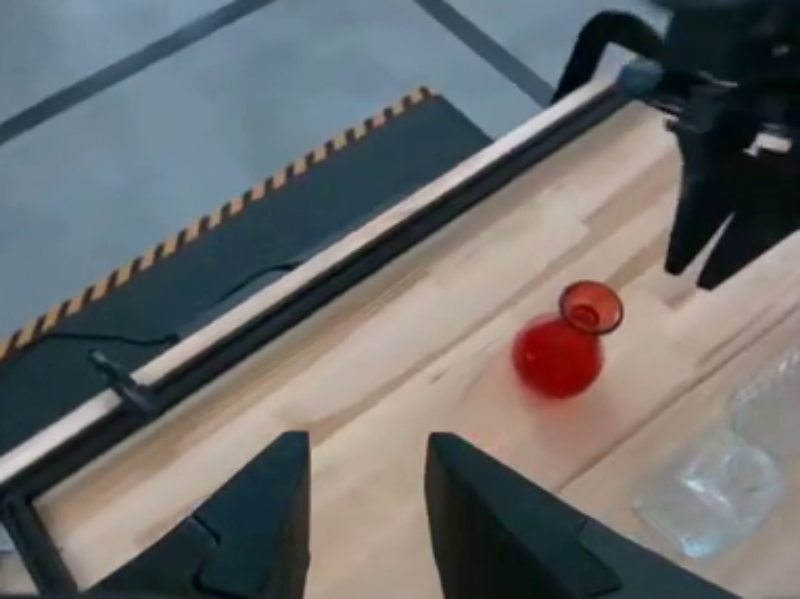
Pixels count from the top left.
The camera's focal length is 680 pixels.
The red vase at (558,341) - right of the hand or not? yes
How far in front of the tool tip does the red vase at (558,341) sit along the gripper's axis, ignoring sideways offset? about 36.6 centimeters
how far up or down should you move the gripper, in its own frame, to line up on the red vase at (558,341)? down: 10.8 centimeters
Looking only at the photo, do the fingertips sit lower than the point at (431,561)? no
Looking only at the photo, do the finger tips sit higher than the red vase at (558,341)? no
